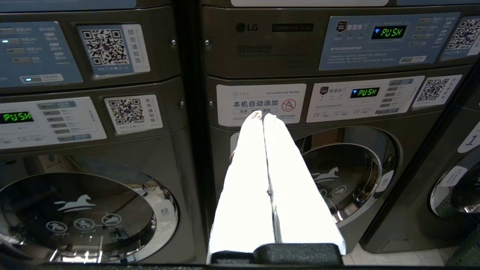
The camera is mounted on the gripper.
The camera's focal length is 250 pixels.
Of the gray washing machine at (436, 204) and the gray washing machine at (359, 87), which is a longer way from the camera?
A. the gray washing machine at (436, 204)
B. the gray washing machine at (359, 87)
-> A
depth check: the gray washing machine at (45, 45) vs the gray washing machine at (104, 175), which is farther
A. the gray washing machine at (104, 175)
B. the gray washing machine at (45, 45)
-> A
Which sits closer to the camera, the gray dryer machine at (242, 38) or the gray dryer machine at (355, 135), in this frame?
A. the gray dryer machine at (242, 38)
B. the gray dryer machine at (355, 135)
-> A
